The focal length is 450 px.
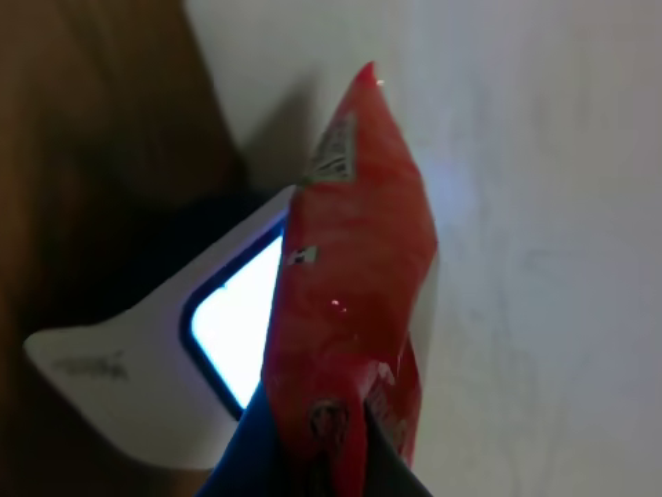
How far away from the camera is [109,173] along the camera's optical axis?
203 mm

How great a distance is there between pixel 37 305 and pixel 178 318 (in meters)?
0.076

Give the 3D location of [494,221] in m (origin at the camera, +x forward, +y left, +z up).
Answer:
(0.228, -0.081, 0.013)

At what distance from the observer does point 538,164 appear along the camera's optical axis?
0.673ft

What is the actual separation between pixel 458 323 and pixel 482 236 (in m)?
0.063

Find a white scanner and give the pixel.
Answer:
(137, 373)

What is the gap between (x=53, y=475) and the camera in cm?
18.5

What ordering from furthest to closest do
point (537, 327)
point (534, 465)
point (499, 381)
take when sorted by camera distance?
point (534, 465)
point (499, 381)
point (537, 327)

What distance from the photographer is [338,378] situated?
0.240ft

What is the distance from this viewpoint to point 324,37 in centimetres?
21.6

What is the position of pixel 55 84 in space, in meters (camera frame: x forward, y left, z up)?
(0.180, 0.117, 0.070)

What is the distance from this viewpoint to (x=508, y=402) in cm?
28.9

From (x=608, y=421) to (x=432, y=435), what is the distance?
0.119 m

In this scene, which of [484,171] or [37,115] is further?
[484,171]

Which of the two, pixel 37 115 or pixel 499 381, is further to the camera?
pixel 499 381

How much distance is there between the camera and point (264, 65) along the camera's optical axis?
238 mm

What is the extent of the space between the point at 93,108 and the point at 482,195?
7.38 inches

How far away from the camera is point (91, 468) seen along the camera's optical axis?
0.201 metres
